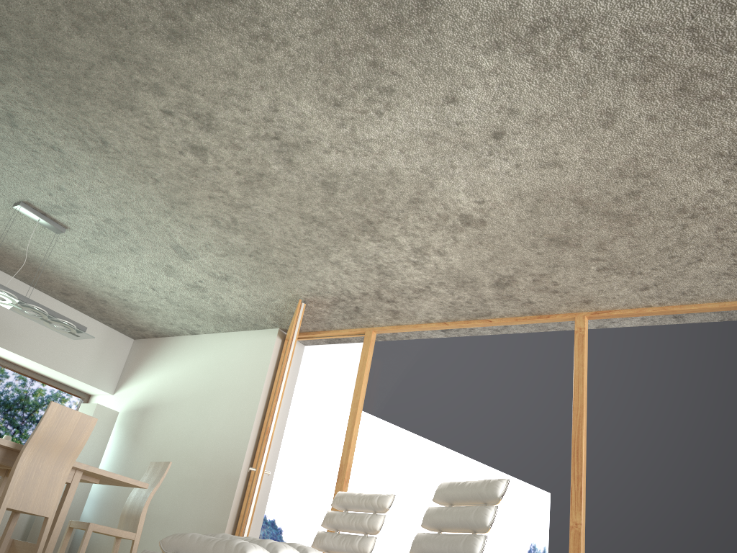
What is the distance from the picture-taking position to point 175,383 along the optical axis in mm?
6604

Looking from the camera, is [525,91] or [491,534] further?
[491,534]

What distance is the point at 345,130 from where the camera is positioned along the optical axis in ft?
11.3

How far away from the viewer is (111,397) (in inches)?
278

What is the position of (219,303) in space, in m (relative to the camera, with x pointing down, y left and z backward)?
(0.43, 1.39, -5.93)

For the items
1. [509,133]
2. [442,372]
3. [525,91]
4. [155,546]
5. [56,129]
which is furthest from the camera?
[155,546]

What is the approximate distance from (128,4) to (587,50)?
2060 mm

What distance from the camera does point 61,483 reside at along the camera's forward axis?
4024mm

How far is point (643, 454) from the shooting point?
4.10m

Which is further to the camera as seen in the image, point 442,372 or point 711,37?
point 442,372

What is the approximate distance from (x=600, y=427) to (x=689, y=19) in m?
2.80

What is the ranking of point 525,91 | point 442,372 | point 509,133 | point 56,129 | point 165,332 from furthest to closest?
point 165,332 → point 442,372 → point 56,129 → point 509,133 → point 525,91

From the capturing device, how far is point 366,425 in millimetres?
5306

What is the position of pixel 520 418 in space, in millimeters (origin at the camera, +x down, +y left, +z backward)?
(1174, -1108, -4645)

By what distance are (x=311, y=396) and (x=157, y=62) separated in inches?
771

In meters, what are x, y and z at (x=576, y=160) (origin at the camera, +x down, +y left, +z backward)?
(-0.50, -1.08, -3.31)

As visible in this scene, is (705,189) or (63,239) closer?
(705,189)

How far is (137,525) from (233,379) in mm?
1573

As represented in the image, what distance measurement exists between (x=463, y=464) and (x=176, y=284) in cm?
291

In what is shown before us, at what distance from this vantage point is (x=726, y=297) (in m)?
4.23

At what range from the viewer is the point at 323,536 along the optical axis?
4.45 m

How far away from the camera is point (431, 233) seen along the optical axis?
4192 millimetres

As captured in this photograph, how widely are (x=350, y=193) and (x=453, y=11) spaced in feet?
4.99
